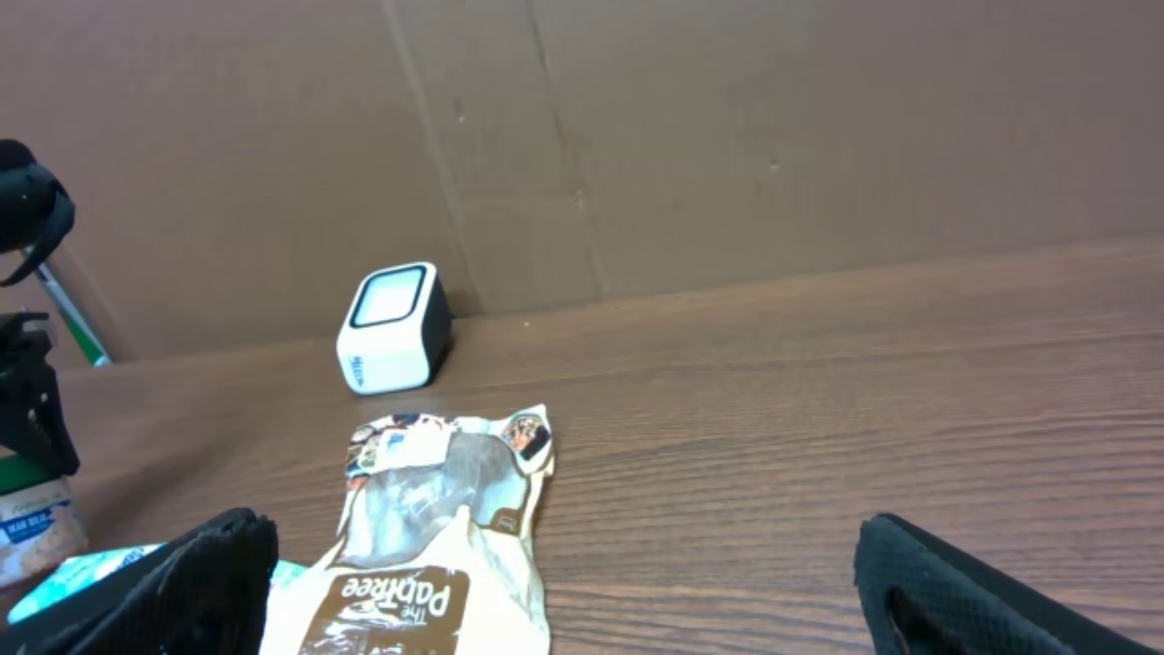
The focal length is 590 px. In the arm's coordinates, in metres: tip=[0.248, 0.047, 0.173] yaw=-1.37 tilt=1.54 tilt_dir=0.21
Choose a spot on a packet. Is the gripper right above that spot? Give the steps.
Packet: at (422, 584)
Going straight down, the gripper lands: below the image
Gap right in the image ~ -0.114 m
Gap up in the image ~ 0.132 m
Image right, in the arm's axes = (cos(yaw), sin(yaw)) = (cos(-1.37), sin(-1.37)) = (0.199, -0.980)
Image up, in the arm's axes = (-sin(yaw), cos(yaw)) = (0.980, 0.199)
Move = gap right * image right + gap up * image up = -0.114 * (0.199, -0.980) + 0.132 * (0.980, 0.199) = (0.107, 0.138) m
Target = tip + move = (0.248, 0.047) + (0.107, 0.138) = (0.355, 0.185) m
Distance to move = sqrt(0.107**2 + 0.138**2) = 0.175 m
Lined up (within 0.02 m)? 0.175 >= 0.02, so no
